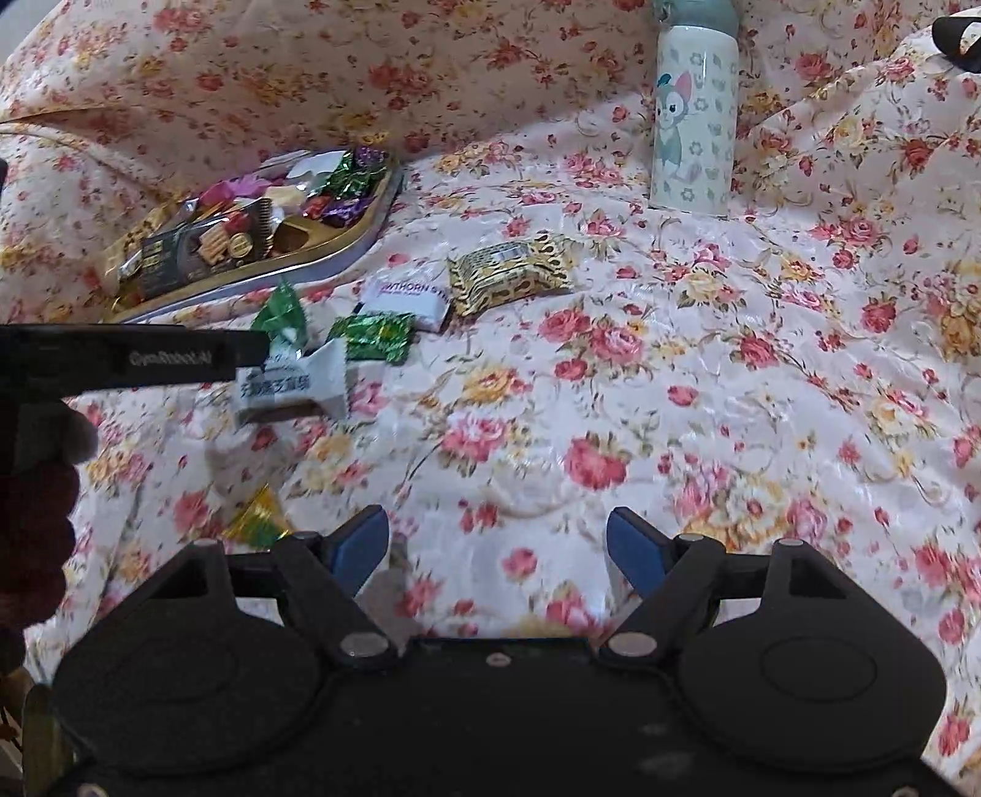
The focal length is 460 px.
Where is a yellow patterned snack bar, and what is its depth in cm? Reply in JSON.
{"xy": [506, 272], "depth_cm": 25.8}
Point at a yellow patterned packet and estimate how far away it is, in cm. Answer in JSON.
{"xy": [260, 524], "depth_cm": 18.0}
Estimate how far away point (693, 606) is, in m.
0.065
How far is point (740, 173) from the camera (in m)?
0.312
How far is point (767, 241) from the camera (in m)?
0.273
